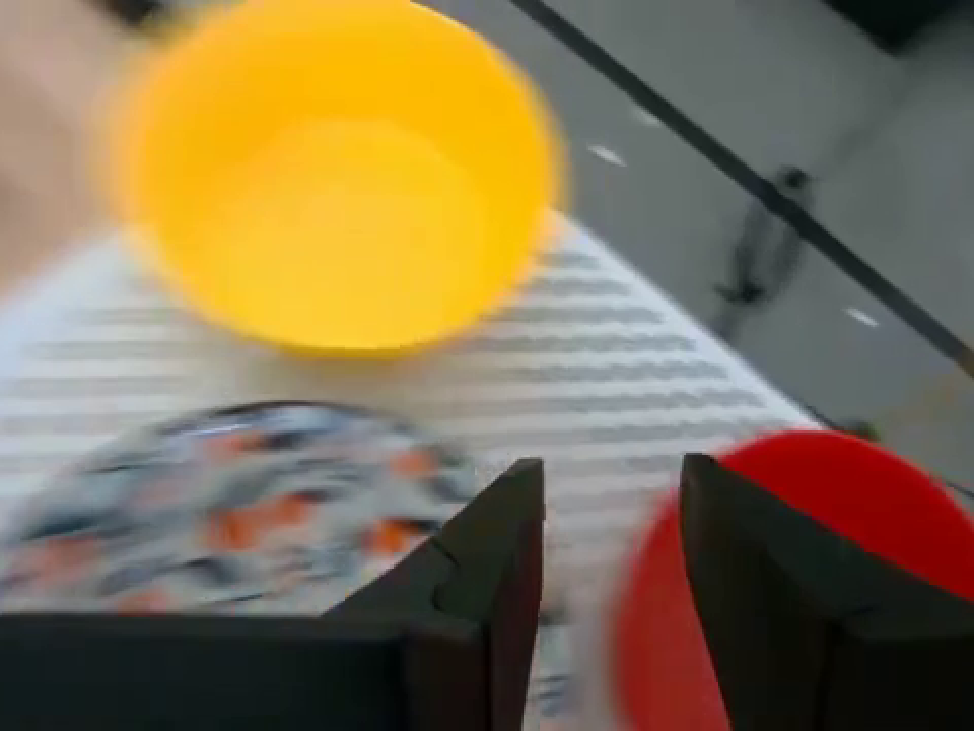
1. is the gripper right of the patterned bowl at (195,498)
Yes.
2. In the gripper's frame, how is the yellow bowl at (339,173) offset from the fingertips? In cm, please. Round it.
Left 8 cm / up 4 cm / forward 14 cm.
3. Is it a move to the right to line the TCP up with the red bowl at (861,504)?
Yes.
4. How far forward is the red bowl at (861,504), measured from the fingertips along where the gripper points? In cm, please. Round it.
7 cm.
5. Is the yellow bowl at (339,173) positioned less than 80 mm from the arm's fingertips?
No.
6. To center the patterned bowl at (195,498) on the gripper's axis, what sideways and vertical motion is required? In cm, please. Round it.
Left 10 cm / down 3 cm.
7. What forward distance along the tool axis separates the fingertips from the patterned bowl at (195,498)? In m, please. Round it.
0.05 m.
